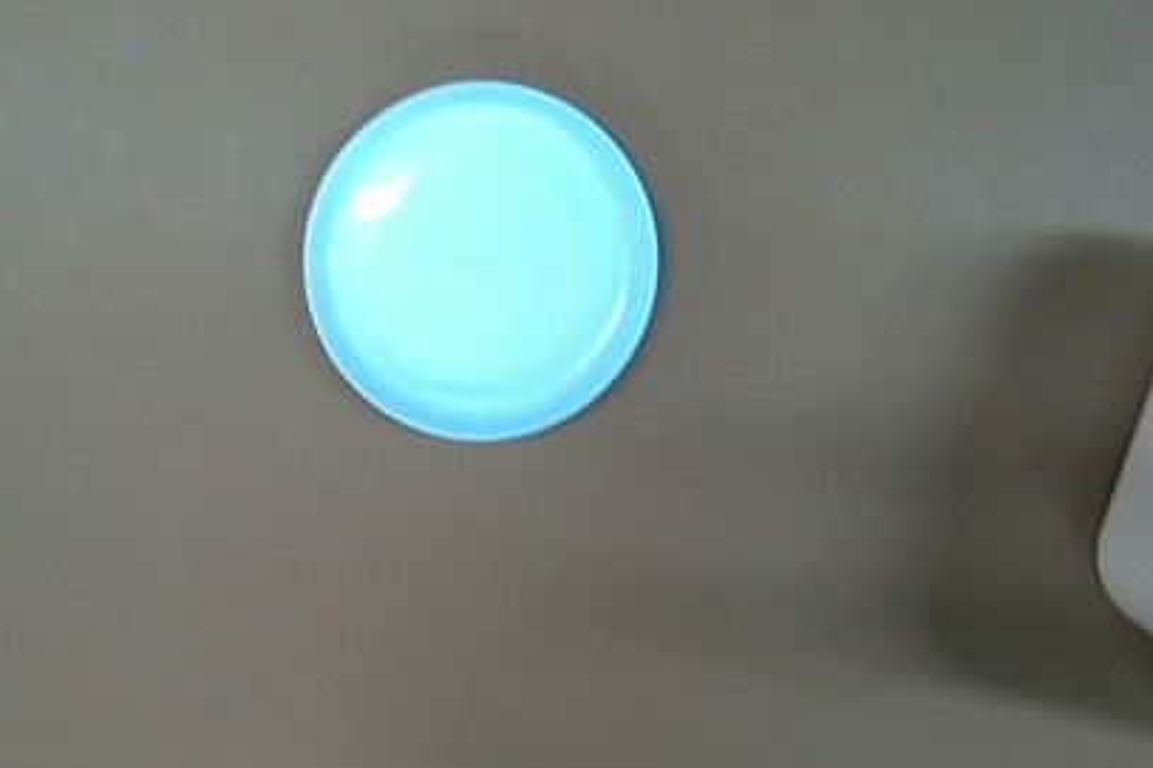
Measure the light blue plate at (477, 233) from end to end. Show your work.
Real size ≈ 18.6 cm
Endpoints: (481, 83), (481, 440)
Size in the image = 440 - 83 = 357 px
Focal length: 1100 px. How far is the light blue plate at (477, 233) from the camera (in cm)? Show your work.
Distance from the camera = focal length · real size / size in the image = 1100 · 18.6 / 357 = 57.3 cm
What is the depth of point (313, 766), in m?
0.65
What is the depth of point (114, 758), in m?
0.65
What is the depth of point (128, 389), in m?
0.61
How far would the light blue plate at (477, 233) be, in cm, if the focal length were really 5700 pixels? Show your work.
Distance from the camera = focal length · real size / size in the image = 5700 · 18.6 / 357 = 297.0 cm
